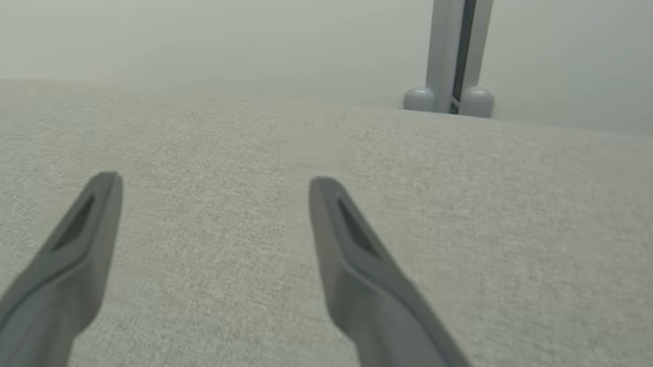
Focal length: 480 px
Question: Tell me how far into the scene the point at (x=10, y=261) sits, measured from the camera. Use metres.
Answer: approximately 0.25 m

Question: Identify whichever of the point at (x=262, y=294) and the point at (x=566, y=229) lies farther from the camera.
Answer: the point at (x=566, y=229)

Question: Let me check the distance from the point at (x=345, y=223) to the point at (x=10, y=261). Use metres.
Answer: approximately 0.25 m

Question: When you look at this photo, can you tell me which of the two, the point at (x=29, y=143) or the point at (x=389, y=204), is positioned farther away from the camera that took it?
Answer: the point at (x=29, y=143)

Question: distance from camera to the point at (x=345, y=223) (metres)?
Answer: approximately 0.10 m

